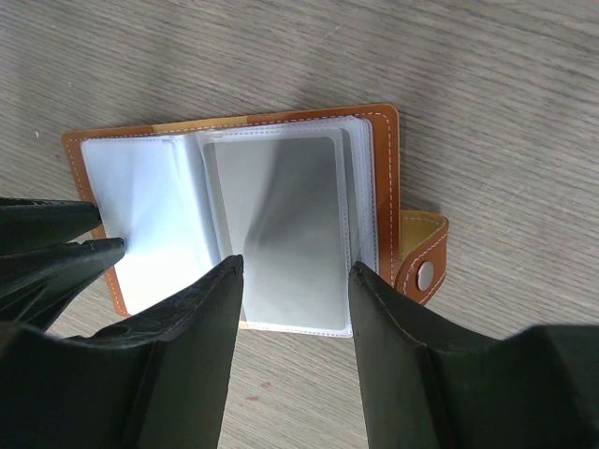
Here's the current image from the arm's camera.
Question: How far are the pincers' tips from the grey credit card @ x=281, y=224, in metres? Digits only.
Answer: 0.019

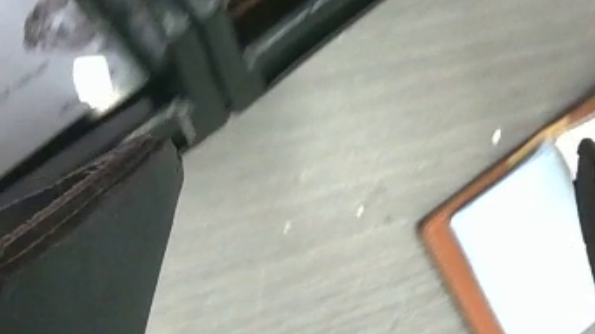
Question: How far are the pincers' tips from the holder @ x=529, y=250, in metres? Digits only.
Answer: 0.215

